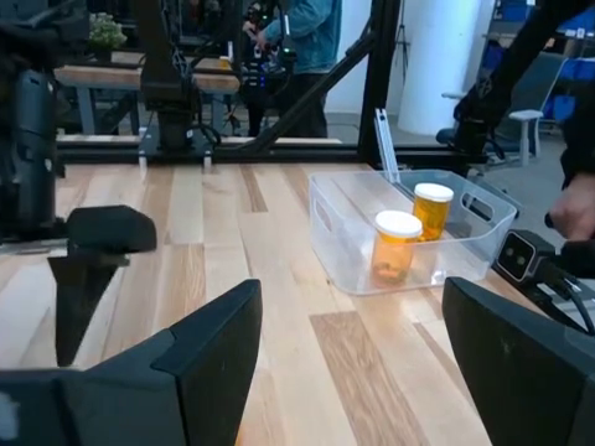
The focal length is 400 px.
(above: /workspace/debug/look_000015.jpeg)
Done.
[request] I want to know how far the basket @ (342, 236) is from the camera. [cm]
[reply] 39.0 cm.
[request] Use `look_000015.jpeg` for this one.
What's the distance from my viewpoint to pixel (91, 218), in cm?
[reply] 26.4 cm.
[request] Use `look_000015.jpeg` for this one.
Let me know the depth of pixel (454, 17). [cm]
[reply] 325.0 cm.
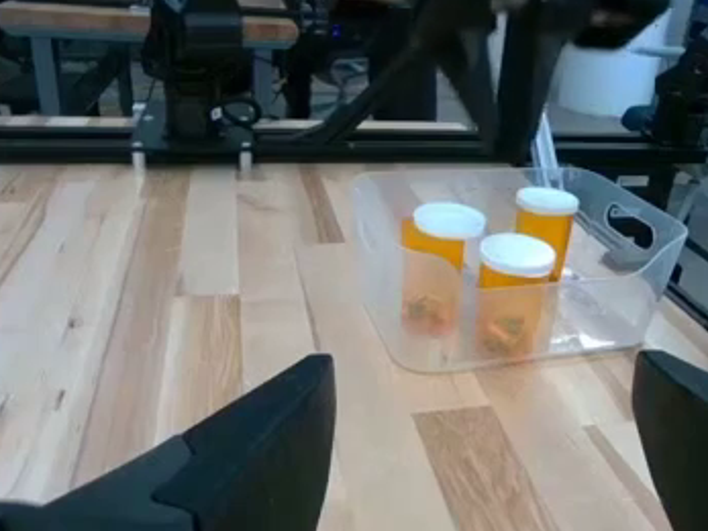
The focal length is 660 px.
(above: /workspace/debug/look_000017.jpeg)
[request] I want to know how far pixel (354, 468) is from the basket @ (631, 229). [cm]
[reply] 27.4 cm.
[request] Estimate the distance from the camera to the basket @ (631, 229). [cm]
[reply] 46.2 cm.
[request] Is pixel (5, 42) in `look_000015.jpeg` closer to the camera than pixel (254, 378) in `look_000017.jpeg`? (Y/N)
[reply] Y.
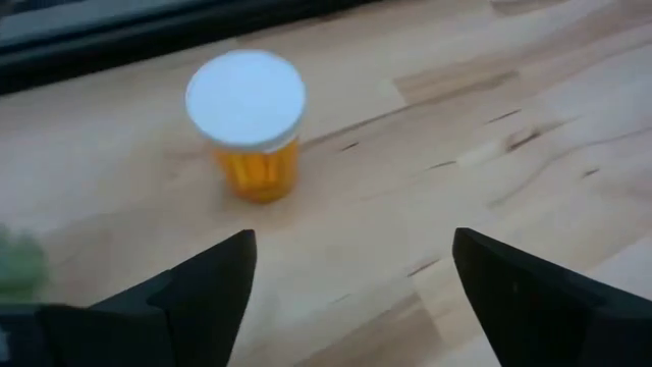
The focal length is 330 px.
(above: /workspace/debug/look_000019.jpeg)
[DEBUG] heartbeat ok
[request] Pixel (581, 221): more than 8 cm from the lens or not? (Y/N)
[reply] Y.
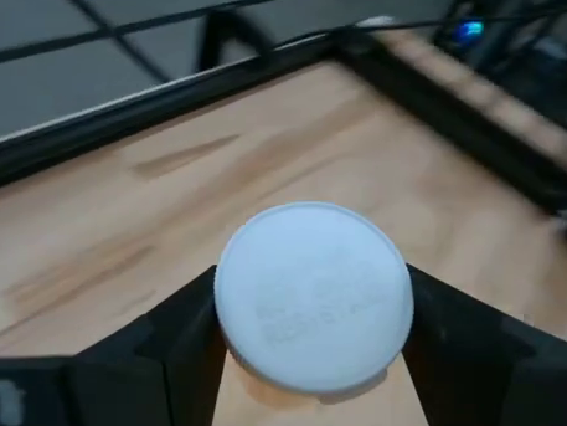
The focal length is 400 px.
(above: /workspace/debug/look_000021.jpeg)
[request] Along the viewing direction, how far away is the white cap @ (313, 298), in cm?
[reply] 8.4 cm.
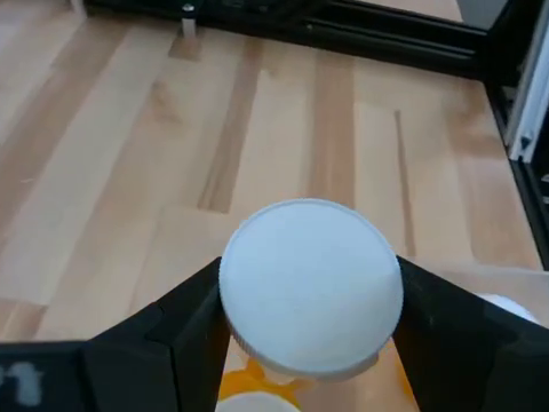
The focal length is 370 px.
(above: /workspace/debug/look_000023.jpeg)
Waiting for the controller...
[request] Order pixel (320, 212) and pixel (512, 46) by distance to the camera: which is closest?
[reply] Pixel (320, 212).
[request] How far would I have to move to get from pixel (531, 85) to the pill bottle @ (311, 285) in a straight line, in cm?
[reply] 33.8 cm.
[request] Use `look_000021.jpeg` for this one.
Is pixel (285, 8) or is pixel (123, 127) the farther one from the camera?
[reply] Pixel (285, 8).
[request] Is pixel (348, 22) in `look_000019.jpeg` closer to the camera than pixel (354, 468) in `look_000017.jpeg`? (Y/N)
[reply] Y.
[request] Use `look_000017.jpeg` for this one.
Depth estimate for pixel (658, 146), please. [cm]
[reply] 83.6 cm.
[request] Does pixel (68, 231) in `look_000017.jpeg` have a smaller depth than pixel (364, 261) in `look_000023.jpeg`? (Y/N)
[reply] N.
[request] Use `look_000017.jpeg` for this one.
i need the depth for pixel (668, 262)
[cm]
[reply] 40.1 cm.
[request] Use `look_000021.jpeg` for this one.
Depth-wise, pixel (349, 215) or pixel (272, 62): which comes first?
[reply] Pixel (349, 215).
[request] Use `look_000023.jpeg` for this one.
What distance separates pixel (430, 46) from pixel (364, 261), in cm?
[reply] 38.2 cm.
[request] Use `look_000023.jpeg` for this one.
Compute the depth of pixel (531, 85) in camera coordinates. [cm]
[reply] 31.6 cm.
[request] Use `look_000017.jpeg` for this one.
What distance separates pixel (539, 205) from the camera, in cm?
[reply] 42.4 cm.
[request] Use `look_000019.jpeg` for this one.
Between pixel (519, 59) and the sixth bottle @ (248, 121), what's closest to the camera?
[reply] The sixth bottle @ (248, 121).
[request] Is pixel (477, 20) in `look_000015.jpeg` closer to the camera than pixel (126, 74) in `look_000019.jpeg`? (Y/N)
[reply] N.
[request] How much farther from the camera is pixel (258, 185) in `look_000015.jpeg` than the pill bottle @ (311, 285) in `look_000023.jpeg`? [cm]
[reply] 57.4 cm.
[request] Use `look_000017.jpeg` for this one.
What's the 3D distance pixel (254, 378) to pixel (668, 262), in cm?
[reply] 26.6 cm.
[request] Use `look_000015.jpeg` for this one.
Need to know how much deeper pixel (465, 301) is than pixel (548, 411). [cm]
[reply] 2.8 cm.
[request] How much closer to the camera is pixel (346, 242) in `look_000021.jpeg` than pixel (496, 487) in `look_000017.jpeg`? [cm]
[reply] 22.5 cm.
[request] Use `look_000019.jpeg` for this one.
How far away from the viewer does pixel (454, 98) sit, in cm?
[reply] 22.0 cm.
